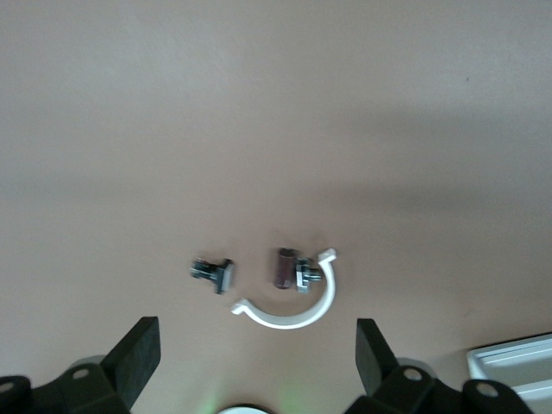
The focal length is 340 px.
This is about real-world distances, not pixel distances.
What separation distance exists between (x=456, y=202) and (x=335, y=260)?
0.205 meters

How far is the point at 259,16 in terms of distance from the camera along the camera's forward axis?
42.7 cm

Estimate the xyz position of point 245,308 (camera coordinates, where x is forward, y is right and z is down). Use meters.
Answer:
(0.560, -0.056, 0.164)

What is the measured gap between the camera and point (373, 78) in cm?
44.8

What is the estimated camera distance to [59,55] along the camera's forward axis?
451 millimetres

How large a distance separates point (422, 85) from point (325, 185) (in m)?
0.187

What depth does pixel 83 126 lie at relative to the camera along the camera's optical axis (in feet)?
1.586

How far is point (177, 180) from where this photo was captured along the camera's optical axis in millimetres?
508

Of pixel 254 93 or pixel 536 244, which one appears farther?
pixel 536 244

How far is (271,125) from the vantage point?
0.474 metres

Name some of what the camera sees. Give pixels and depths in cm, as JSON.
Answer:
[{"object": "white curved clamp", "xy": [289, 323], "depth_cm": 57.1}]

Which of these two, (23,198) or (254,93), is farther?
(23,198)

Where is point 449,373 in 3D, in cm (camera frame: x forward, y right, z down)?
(62.0, 32.0, 30.5)

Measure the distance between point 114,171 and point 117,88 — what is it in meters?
0.121

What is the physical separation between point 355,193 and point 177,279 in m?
0.328

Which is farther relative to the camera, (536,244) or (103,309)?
(103,309)

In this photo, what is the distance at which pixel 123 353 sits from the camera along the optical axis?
119 mm

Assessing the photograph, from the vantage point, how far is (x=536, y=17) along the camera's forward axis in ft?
1.369
